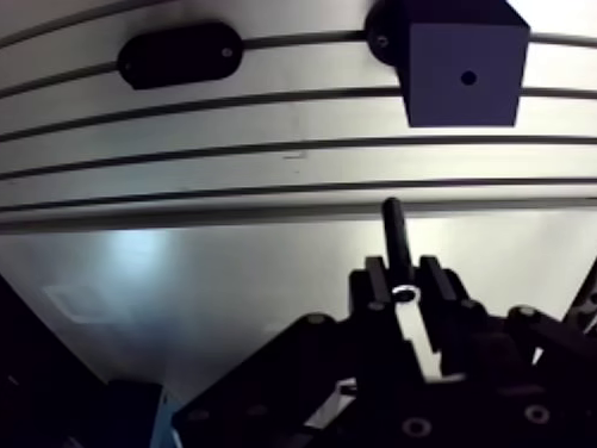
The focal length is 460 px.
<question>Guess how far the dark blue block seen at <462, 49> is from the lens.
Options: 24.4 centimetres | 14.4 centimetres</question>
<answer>24.4 centimetres</answer>
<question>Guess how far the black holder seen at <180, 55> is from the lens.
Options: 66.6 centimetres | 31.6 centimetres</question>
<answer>31.6 centimetres</answer>
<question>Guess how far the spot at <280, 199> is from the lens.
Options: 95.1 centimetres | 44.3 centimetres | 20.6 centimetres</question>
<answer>44.3 centimetres</answer>
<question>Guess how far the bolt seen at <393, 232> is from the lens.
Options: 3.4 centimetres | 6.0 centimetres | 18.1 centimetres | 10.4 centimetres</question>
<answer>18.1 centimetres</answer>
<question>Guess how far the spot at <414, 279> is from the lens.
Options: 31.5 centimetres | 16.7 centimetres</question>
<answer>16.7 centimetres</answer>
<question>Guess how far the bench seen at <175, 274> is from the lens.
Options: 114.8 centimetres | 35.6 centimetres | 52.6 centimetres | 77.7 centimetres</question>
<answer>52.6 centimetres</answer>
